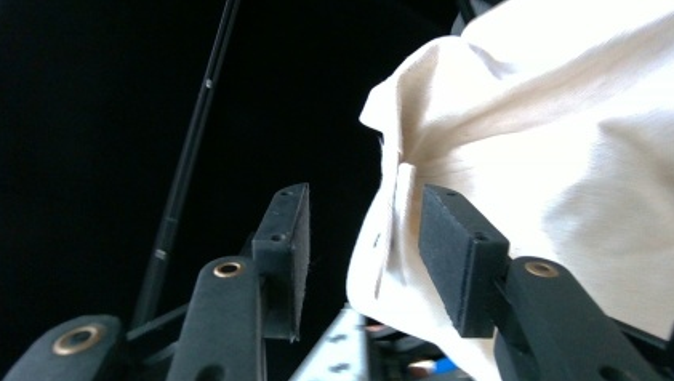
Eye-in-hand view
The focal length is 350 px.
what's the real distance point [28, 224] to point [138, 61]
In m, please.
0.545 m

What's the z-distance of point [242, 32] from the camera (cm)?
109.7 cm

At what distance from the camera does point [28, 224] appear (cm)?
94.5 cm

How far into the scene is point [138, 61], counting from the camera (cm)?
99.8 cm

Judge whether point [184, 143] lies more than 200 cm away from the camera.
no

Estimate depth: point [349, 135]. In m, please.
1.262 m

